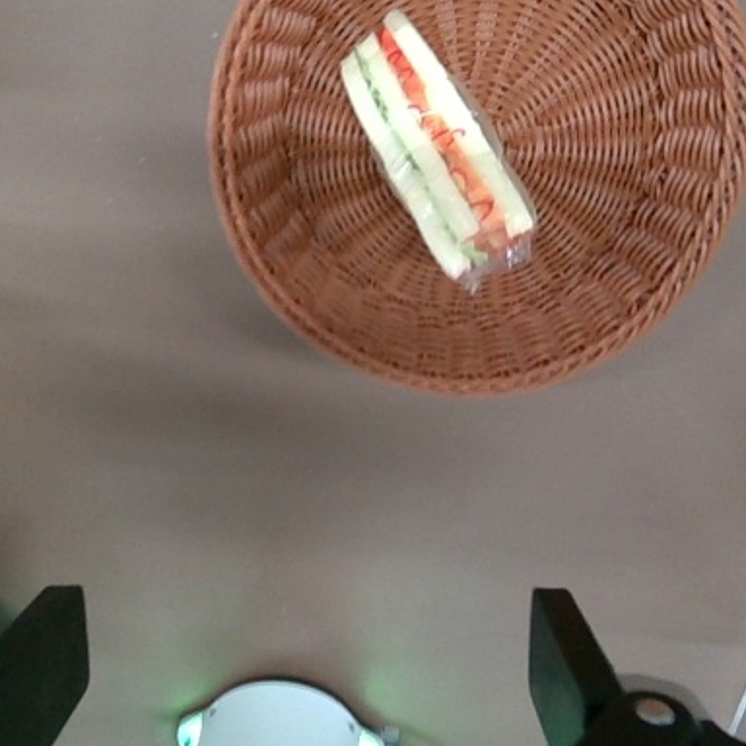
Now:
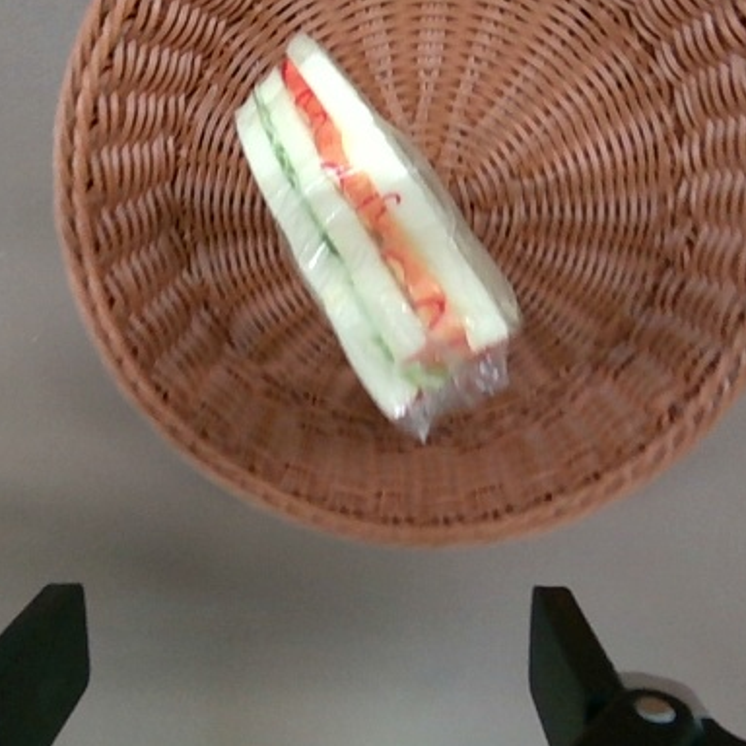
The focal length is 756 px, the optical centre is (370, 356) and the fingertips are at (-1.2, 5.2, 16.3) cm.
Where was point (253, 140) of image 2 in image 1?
[355, 84]
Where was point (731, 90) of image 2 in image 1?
[697, 70]
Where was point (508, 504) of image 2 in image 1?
[515, 366]
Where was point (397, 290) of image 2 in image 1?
[460, 194]
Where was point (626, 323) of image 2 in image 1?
[611, 238]
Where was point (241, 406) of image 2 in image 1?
[322, 284]
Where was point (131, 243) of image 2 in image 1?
[255, 155]
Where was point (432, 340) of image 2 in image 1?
[483, 228]
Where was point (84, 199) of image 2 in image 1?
[231, 120]
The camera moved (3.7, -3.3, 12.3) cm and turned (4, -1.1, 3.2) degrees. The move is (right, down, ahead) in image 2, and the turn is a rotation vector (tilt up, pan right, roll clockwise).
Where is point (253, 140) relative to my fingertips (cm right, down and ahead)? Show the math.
Match in image 1: (355, 84)
Lens distortion: small
Corrected for the turn = (355, 84) rotated by (-4, 1.1, -3.2) degrees = (356, 143)
Shift in x = 356 - 253 = 103 px
Pixels from centre = 356 - 370 = -14 px
Depth = (focal length * move right - pixels from centre * move ahead) / shift = (756 * 3.7 - (-14) * 12.3) / 103 = (2797.2 - (-172.2)) / 103 = 2969.4 / 103 = 28.8 cm
Right of the camera = (x - centre x) * depth / focal length = (253 - 370) * 28.8 / 756 = -4.5 cm
Down from the camera = (y - centre y) * depth / focal length = (140 - 356) * 28.8 / 756 = -8.2 cm
Offset = (right, down, depth) - fingertips = (-4.5, -8.2, 28.8) - (-1.2, 5.2, 16.3) = (-3.3, -13.4, 12.5) cm
Is that point where the fingertips would close? no
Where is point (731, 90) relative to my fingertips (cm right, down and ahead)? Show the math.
Match in image 1: (697, 70)
Lens distortion: small
Corrected for the turn = (697, 70) rotated by (-4, 1.1, -3.2) degrees = (691, 109)
Shift in x = 691 - 731 = -40 px
Pixels from centre = 691 - 370 = 321 px
Depth = (focal length * move right - pixels from centre * move ahead) / shift = (756 * 3.7 - 321 * 12.3) / (-40) = (2797.2 - 3948.3) / (-40) = -1151.1 / (-40) = 28.8 cm
Right of the camera: about 13.9 cm
Down from the camera: about -10.2 cm
Offset = (right, down, depth) - fingertips = (13.9, -10.2, 28.8) - (-1.2, 5.2, 16.3) = (15.1, -15.4, 12.5) cm
Is that point where the fingertips would close? no
